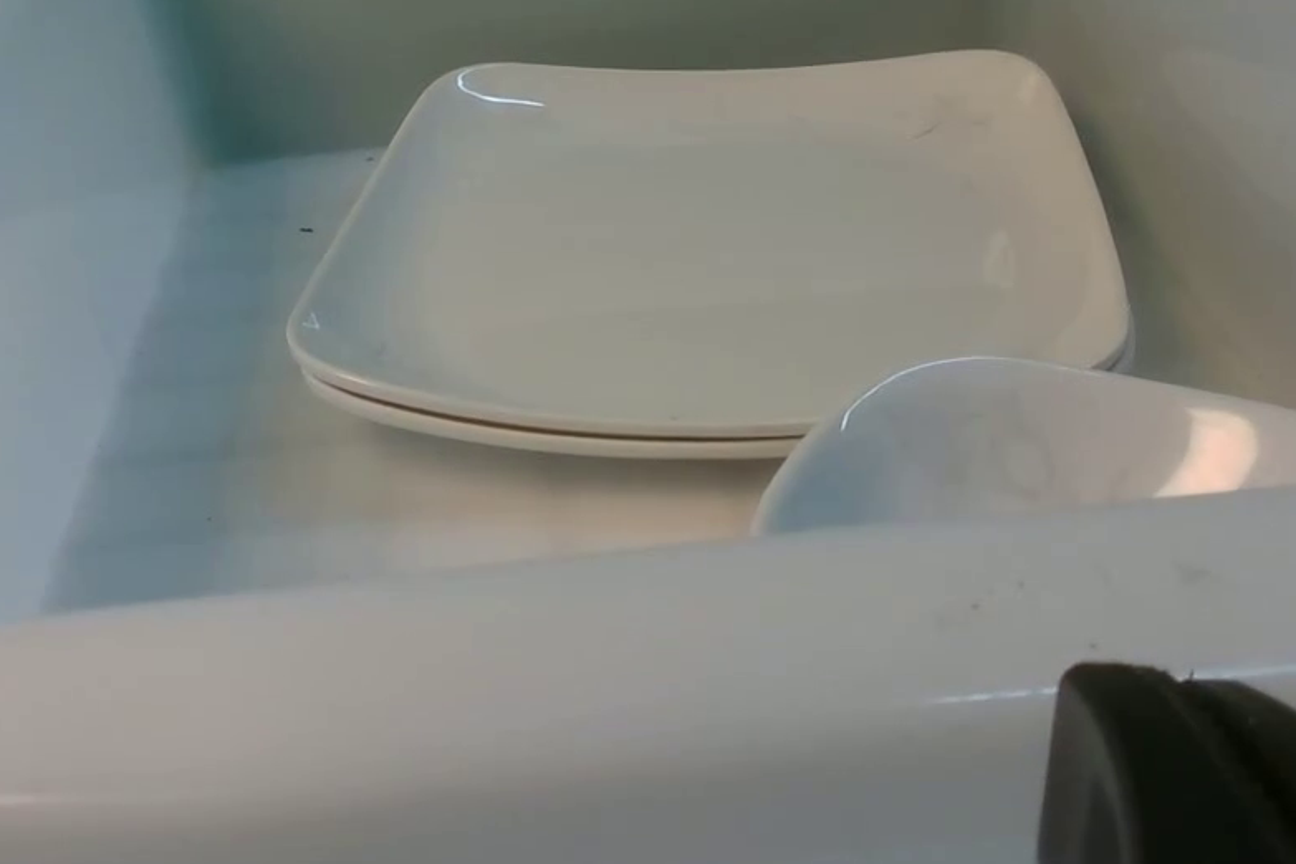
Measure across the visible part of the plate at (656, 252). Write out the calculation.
Physical size ≈ 24.6 cm
Edge pixels: (322, 259), (1110, 237)
Size in pixels = √((1110 − 322)² + (259 − 237)²) = 788 px
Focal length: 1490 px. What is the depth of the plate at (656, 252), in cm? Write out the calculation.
Depth = focal length × physical size ÷ size in pixels = 1490 × 24.6 ÷ 788 = 46.5 cm
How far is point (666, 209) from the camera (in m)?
0.51
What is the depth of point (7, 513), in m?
0.38
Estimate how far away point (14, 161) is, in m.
0.43
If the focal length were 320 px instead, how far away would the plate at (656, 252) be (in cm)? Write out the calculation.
Depth = focal length × physical size ÷ size in pixels = 320 × 24.6 ÷ 788 = 10.0 cm
